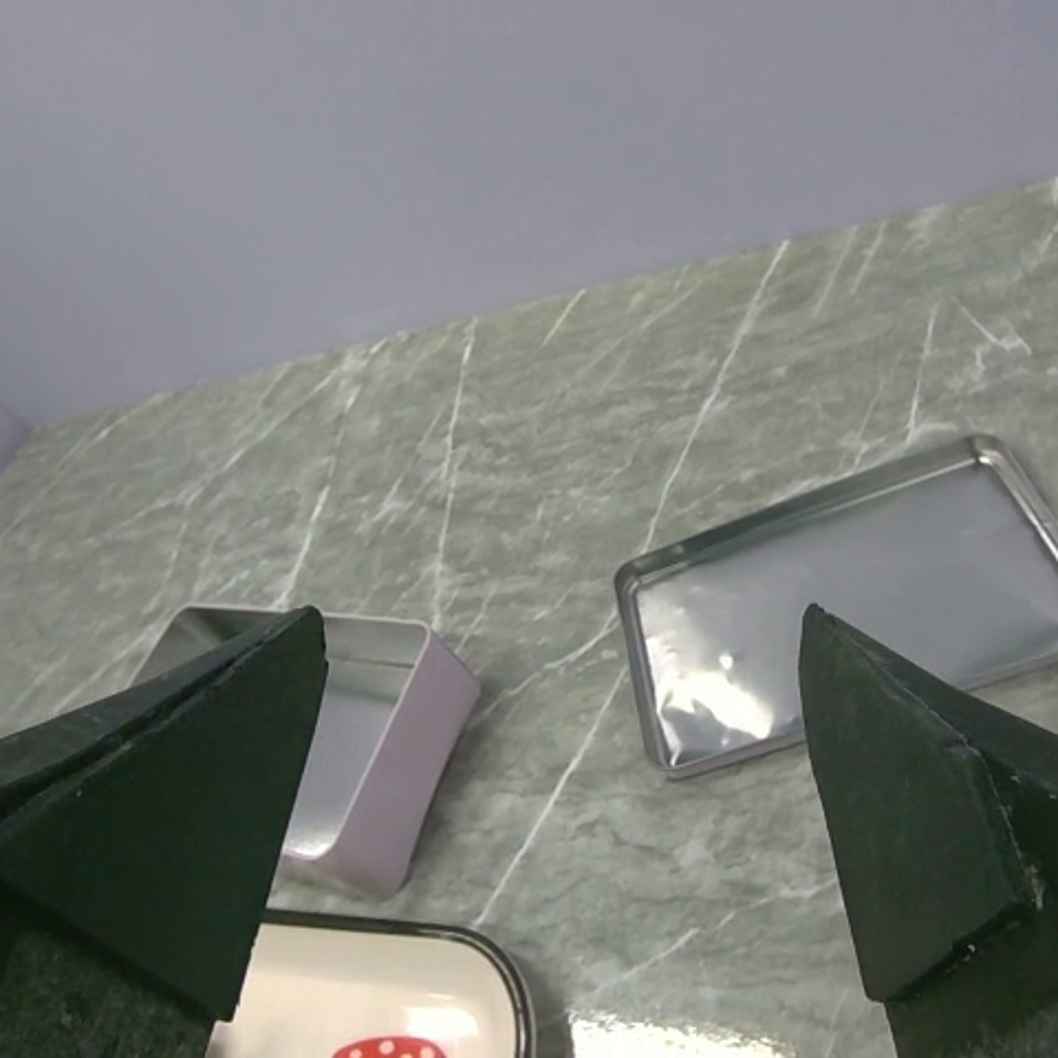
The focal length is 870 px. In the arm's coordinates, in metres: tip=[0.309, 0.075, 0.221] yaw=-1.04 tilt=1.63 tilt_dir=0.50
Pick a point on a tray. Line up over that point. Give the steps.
Tray: at (935, 549)
Spot straight below the gripper: (828, 979)
Error right in the picture ≈ 0.078 m
Error up in the picture ≈ 0.167 m
Picture right, in the arm's axes = (cos(yaw), sin(yaw)) = (cos(-1.04), sin(-1.04)) = (0.506, -0.862)
Picture up, in the arm's axes = (-sin(yaw), cos(yaw)) = (0.862, 0.506)
Move = error right * picture right + error up * picture up = 0.078 * (0.506, -0.862) + 0.167 * (0.862, 0.506) = (0.183, 0.017) m
Target = tip + move = (0.309, 0.075) + (0.183, 0.017) = (0.492, 0.092) m
Distance to move = sqrt(0.183^2 + 0.017^2) = 0.184 m
Already lined up (within 0.02 m)? 0.184 >= 0.02, so no
